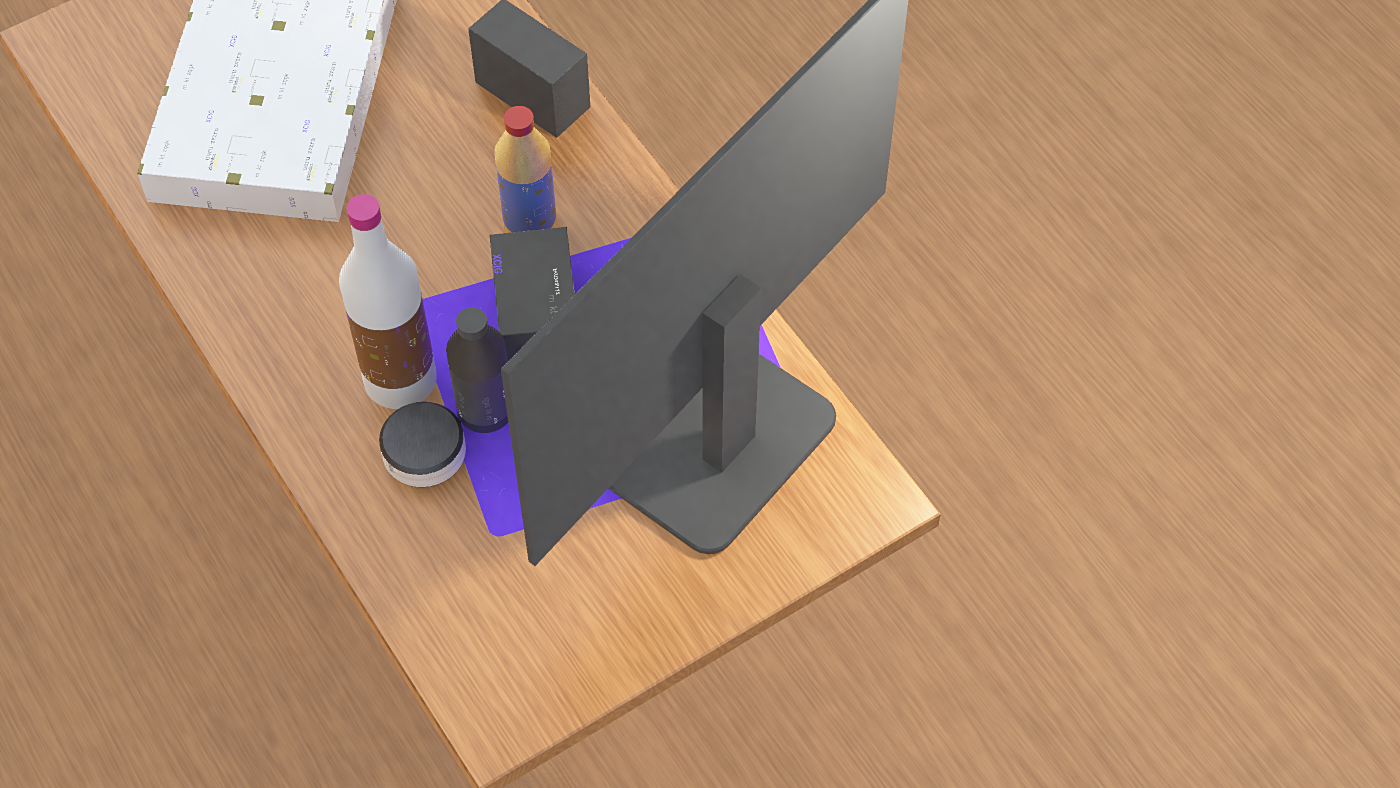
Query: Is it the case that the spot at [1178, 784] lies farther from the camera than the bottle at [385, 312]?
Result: Yes.
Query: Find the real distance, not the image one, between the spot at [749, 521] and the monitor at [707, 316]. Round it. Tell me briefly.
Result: Estimated: 1 foot.
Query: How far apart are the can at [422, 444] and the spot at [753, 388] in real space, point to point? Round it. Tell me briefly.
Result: Around 1 foot, point to point.
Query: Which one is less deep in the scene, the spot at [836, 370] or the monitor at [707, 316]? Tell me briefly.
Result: That's the monitor at [707, 316].
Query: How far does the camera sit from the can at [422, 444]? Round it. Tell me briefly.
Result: It's 7 feet away.
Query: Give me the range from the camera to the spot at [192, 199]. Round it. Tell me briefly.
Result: It's about 8 feet away.
